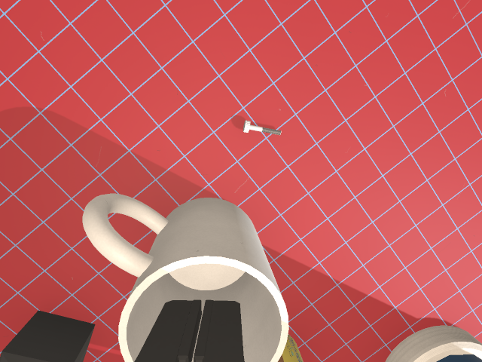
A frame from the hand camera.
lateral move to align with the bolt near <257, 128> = Right 0.020 m
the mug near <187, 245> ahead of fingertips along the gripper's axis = 0.043 m
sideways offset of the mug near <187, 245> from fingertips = Left 0.013 m
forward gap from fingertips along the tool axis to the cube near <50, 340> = 0.082 m
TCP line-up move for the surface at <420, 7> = Right 0.118 m, up 0.117 m
